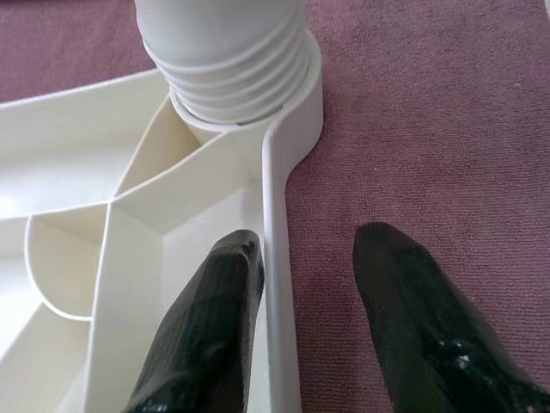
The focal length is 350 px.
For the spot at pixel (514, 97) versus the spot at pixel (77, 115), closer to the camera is the spot at pixel (514, 97).
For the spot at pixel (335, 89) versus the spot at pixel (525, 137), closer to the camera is the spot at pixel (525, 137).
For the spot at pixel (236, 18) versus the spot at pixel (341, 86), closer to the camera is the spot at pixel (236, 18).
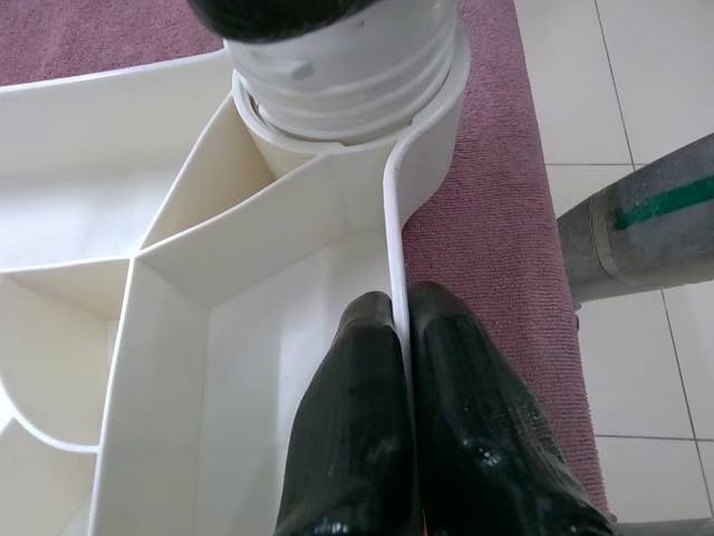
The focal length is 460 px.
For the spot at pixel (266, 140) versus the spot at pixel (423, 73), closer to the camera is the spot at pixel (423, 73).
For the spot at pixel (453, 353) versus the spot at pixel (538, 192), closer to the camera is the spot at pixel (453, 353).
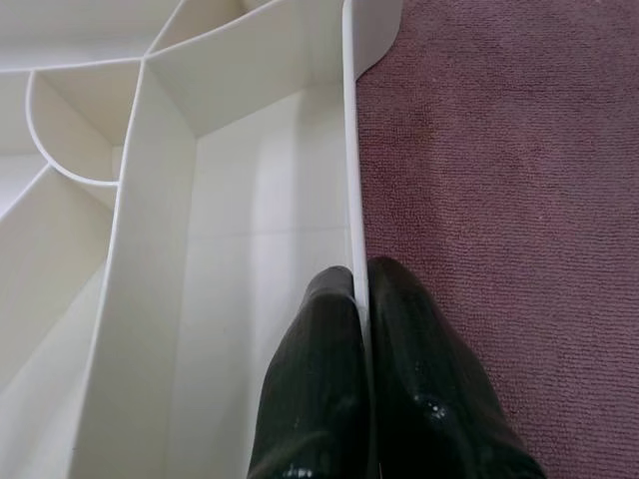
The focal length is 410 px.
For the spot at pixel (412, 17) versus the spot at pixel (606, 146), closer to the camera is the spot at pixel (606, 146).
